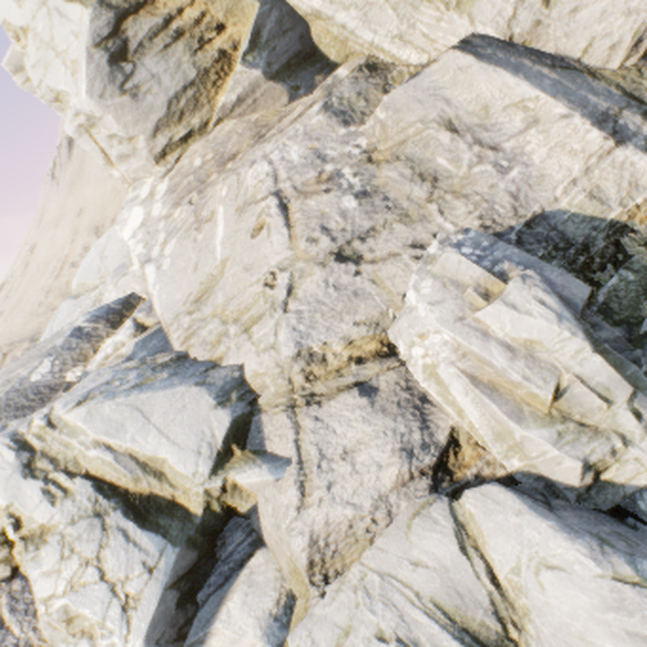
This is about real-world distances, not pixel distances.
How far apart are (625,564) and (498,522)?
1618 millimetres

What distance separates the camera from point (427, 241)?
35.4ft

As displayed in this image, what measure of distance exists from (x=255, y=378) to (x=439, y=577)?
4.67m

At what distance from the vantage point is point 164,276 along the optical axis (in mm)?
14278

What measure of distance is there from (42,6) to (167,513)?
14064 millimetres

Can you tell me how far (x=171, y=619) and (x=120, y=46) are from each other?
1306 cm

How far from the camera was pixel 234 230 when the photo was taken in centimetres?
1310

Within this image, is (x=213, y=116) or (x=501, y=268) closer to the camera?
(x=501, y=268)

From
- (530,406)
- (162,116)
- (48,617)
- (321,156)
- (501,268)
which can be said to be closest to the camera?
(530,406)

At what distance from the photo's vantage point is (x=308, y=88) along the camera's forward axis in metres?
14.6

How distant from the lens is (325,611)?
843cm

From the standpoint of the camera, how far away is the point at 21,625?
1102 centimetres

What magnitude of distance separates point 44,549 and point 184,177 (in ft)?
30.5

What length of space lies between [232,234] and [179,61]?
570 cm

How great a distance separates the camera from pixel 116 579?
9.51 meters

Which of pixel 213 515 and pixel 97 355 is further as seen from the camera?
pixel 97 355

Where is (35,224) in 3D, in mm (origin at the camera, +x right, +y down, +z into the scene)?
(-28725, -10133, 63116)

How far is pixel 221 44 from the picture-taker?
15.6 m

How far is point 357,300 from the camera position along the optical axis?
35.1 feet

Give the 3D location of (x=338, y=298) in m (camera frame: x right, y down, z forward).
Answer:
(0.31, -0.47, 10.86)

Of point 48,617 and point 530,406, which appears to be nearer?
point 530,406

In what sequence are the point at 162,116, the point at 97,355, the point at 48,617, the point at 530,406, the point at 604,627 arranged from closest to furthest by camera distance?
the point at 604,627
the point at 530,406
the point at 48,617
the point at 97,355
the point at 162,116

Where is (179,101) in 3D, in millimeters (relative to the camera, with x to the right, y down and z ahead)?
(-3692, -5810, 15843)
